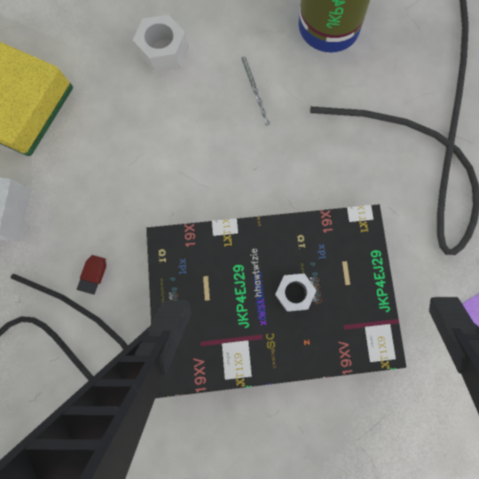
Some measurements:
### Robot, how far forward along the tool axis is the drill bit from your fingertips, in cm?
25

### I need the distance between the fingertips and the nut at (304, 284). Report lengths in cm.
15

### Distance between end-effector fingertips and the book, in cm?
16

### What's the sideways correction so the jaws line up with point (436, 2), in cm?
right 12

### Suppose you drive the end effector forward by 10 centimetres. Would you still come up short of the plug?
Yes.

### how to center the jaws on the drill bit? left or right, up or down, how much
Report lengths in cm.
left 4 / up 6

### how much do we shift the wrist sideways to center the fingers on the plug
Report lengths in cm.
left 16

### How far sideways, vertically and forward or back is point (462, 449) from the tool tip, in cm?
right 12 / down 19 / forward 9

